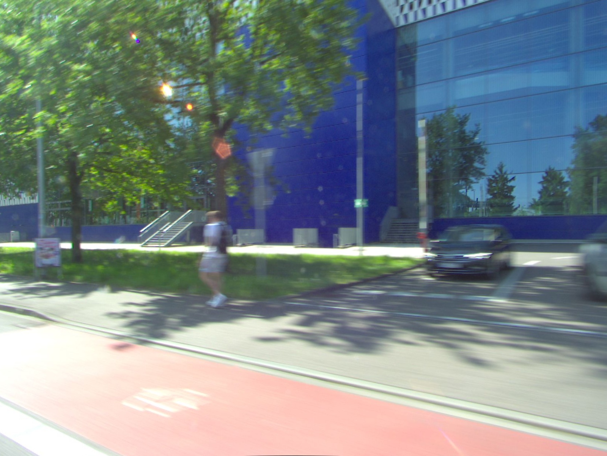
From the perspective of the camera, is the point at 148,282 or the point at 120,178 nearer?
the point at 148,282

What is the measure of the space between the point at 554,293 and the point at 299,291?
544 centimetres

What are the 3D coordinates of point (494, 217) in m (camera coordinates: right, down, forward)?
(13.91, -0.69, 27.75)

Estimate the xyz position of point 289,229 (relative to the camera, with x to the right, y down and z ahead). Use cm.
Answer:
(-110, 11, 2813)

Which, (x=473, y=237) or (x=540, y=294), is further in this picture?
(x=473, y=237)

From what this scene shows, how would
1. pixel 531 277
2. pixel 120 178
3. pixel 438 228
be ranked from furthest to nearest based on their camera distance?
pixel 438 228 > pixel 120 178 > pixel 531 277

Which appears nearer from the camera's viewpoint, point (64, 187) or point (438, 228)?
point (64, 187)

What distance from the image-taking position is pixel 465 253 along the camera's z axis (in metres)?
10.1

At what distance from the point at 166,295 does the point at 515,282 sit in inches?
344

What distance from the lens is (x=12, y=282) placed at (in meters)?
10.7

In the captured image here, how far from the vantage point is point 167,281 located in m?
9.31

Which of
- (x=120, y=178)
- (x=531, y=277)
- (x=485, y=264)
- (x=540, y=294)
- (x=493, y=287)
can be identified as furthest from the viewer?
(x=120, y=178)

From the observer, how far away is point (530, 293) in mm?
8135

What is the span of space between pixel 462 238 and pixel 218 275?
9.15 metres

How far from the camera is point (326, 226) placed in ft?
87.4

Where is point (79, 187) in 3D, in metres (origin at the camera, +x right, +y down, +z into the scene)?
(-10.94, -1.91, 17.87)

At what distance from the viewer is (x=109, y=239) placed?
129 feet

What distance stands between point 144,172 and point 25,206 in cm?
4048

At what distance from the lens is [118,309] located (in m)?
7.22

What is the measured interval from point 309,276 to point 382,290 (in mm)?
2957

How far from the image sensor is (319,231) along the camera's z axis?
26.9 meters

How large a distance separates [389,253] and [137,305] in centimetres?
1405

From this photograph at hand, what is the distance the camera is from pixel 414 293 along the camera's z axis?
8435 millimetres
